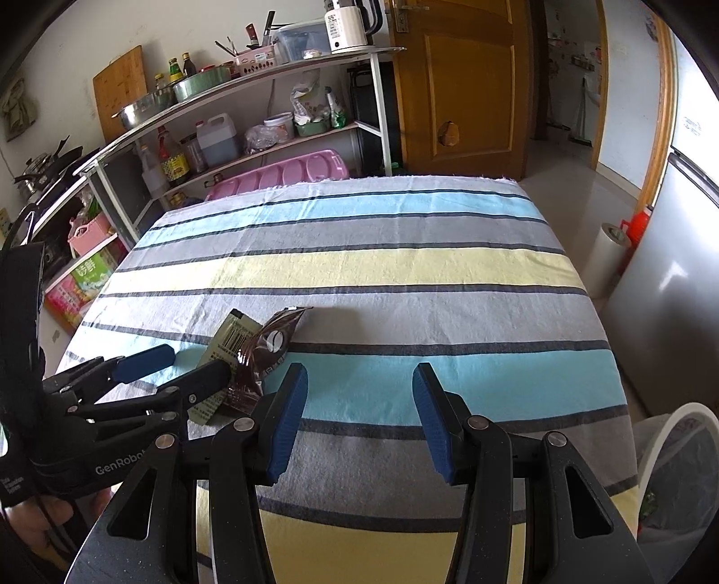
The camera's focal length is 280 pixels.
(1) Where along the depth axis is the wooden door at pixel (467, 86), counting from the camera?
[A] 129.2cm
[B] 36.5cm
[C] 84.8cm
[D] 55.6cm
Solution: C
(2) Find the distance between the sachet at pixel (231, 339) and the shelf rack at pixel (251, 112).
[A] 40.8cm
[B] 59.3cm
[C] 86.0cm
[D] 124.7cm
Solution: D
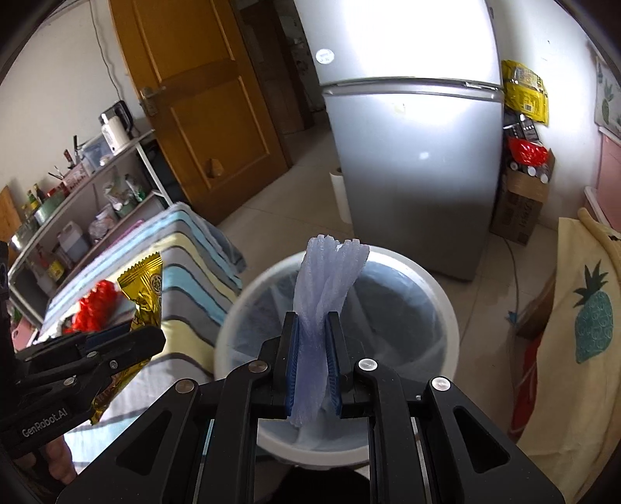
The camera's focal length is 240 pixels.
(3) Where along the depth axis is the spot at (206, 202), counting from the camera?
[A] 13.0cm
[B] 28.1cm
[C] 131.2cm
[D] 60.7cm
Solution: C
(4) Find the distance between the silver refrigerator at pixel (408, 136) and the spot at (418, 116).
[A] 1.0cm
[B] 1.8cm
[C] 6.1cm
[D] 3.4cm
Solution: C
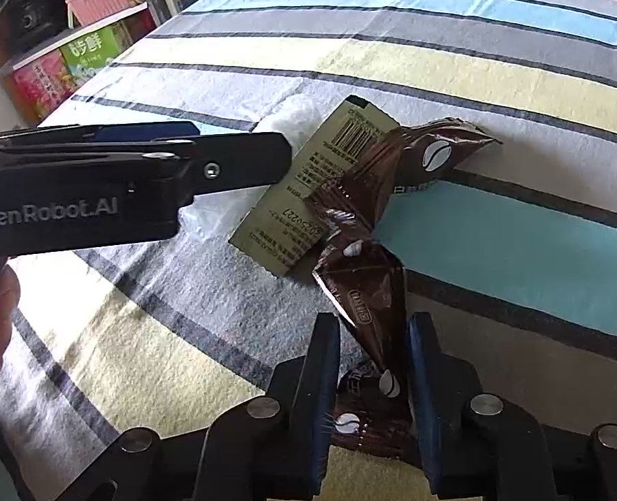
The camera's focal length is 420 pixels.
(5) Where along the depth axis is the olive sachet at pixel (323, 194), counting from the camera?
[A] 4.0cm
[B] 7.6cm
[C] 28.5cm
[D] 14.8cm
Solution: D
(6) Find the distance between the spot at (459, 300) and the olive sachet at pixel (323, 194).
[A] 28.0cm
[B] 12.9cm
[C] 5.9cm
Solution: C
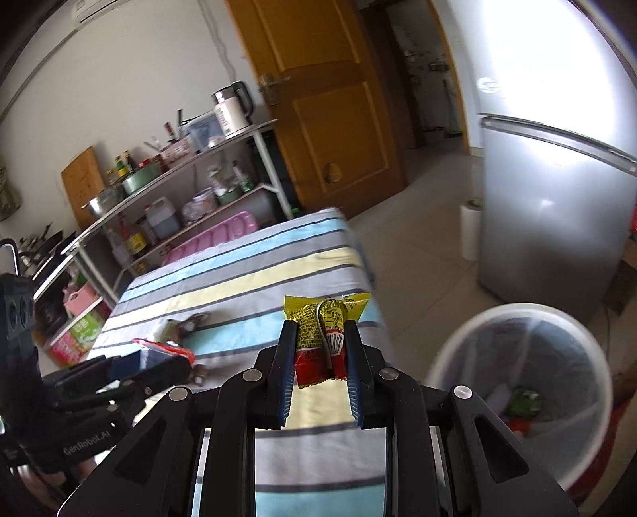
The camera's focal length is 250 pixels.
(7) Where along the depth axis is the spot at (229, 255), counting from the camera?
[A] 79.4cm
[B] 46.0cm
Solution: B
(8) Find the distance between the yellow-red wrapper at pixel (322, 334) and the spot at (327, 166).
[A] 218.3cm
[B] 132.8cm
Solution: B
